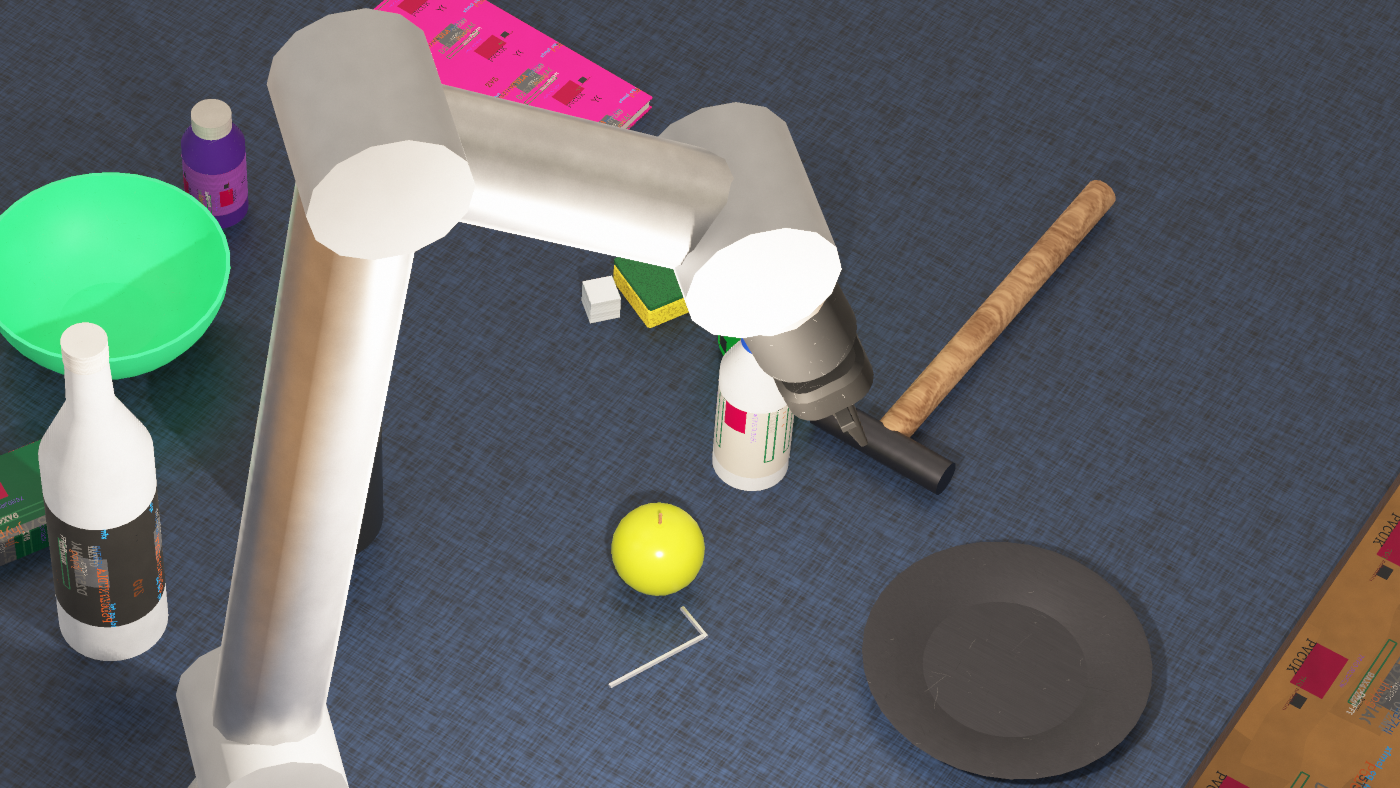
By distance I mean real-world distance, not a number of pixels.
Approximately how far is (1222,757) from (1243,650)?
100.5 centimetres

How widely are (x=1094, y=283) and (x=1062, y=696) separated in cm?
39.0

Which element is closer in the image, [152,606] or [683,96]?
[152,606]

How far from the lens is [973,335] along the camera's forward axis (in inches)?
116.24

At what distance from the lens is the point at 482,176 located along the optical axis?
216.1 cm

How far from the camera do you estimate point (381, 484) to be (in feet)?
9.221

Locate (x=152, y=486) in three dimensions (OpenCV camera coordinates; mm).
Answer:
(-366, 62, 2652)

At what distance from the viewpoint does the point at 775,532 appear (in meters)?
2.859

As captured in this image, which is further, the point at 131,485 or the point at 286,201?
the point at 286,201

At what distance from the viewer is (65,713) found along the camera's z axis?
8.951ft

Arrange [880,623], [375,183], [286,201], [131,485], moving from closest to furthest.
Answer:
[375,183], [131,485], [880,623], [286,201]

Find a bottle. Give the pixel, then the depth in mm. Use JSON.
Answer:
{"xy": [750, 424], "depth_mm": 2823}

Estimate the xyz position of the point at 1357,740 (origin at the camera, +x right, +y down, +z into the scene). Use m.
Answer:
(0.632, 0.333, 3.818)

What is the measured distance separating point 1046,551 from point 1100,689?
0.118m

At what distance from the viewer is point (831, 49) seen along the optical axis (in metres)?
3.169

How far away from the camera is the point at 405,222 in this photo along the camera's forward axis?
84.41 inches

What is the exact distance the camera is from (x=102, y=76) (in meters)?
3.110

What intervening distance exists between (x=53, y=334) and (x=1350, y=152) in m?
1.018
